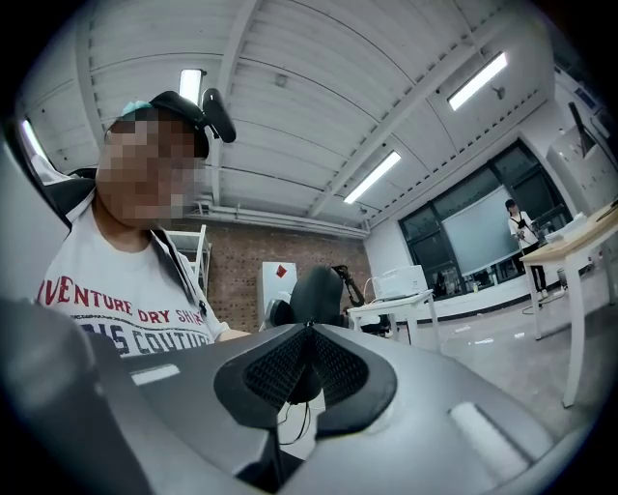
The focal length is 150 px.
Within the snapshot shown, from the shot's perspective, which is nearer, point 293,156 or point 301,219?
point 293,156

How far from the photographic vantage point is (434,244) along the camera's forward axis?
2614 mm

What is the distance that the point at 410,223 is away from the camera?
10.222ft

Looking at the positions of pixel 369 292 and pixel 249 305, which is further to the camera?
pixel 369 292

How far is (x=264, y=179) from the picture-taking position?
2.288 metres

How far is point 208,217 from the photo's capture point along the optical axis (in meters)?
2.359

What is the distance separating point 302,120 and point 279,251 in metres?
2.247

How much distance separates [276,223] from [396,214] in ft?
9.368

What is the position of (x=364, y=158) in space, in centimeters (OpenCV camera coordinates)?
(82.6, -137.8, 190.3)

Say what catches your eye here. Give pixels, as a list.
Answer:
- case (319,290)

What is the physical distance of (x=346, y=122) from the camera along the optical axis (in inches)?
60.60

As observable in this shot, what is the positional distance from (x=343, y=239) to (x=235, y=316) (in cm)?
305.0

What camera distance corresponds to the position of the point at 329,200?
2752mm

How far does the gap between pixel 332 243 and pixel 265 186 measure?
6.752 ft

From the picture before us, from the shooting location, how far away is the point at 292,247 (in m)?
3.058

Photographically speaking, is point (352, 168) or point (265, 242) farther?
point (265, 242)

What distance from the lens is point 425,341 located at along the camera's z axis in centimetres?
157.9

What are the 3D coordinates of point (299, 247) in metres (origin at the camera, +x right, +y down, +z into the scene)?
(-0.207, -0.042, 3.140)
